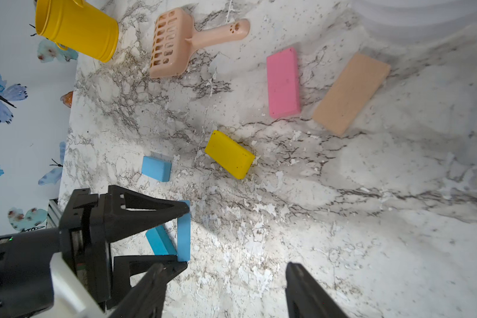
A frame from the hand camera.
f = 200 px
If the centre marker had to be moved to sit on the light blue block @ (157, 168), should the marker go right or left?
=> left
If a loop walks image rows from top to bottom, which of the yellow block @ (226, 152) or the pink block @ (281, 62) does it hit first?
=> the pink block
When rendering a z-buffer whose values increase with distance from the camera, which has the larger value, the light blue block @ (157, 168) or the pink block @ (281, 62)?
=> the light blue block
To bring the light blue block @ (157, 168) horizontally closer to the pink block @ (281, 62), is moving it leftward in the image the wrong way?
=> yes
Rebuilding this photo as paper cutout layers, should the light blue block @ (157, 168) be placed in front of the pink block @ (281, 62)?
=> no
